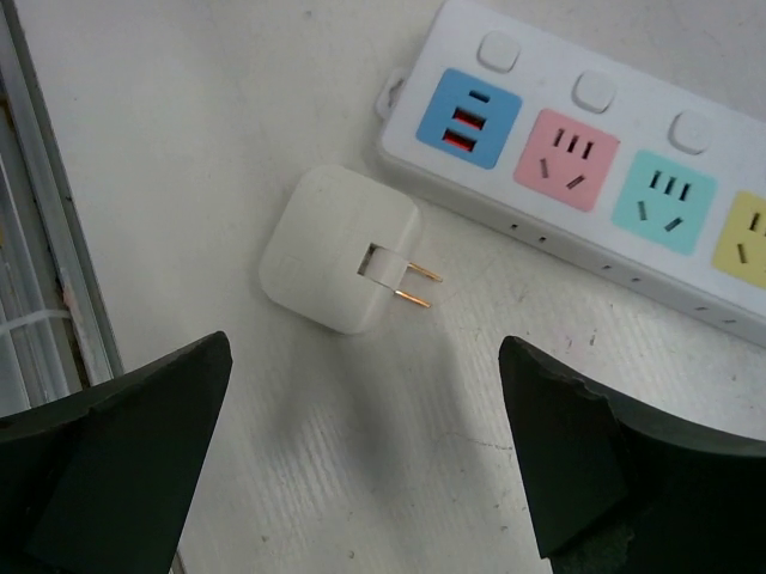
Operator: If the plug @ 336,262 is going to bump into the power strip @ 587,158 by moving sideways, it has to move which way in the picture, right or left?
Robot: right
Operator: With 12 o'clock as straight ahead, which is closer to the direction of the power strip @ 587,158 for a viewer in front of the camera looking back at it: 9 o'clock or 3 o'clock?
Robot: 9 o'clock
Operator: Which side of the white strip @ 49,313 would I tap, left or right as seen in the image, to move it farther from the plug?
Robot: right
